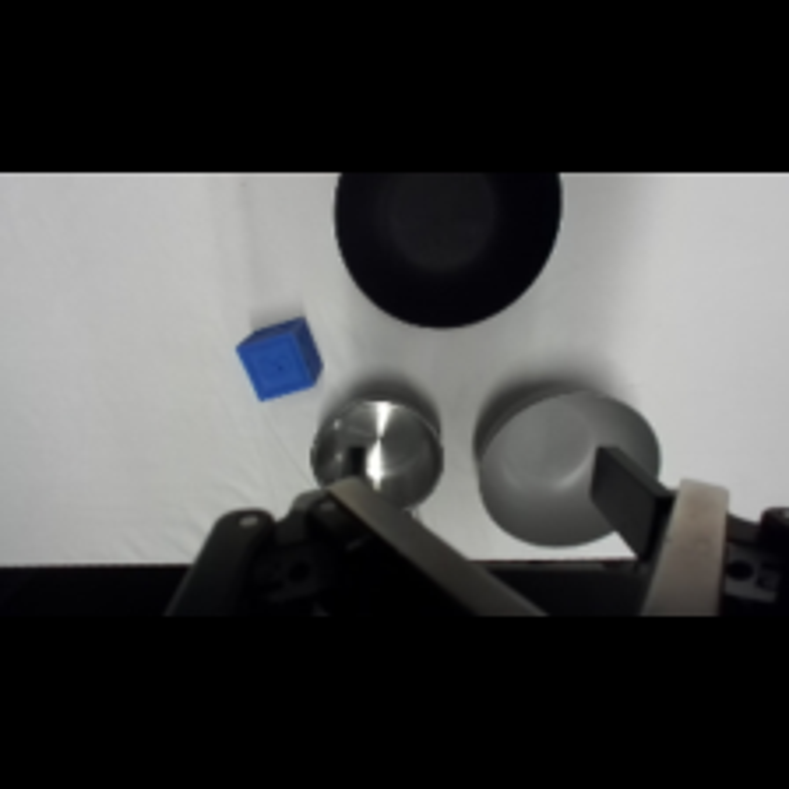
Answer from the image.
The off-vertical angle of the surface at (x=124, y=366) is 90 deg.
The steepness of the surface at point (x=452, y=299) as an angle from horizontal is 56 deg.
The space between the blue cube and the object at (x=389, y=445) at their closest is 0.056 m.
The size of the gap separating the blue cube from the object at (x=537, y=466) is 0.174 m.
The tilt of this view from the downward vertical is 21 deg.
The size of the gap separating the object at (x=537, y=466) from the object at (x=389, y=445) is 0.035 m.
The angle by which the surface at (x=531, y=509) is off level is 58 deg.
